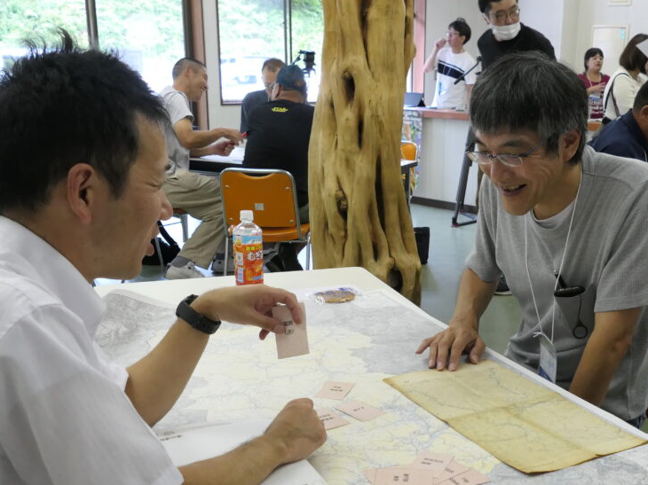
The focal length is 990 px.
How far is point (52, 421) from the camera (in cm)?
120.2
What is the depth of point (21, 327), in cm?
120.0
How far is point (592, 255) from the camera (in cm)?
195.5
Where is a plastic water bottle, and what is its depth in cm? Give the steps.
Pixel: (248, 251)
Endpoints: (246, 210), (250, 283)
Span in the image = sqrt((250 - 246)**2 + (283 - 210)**2) = 73 px
Physical span ~ 20.0 cm
Depth = focal length * physical span / span in the image = 990 * 20.0 / 73 = 271.2 cm
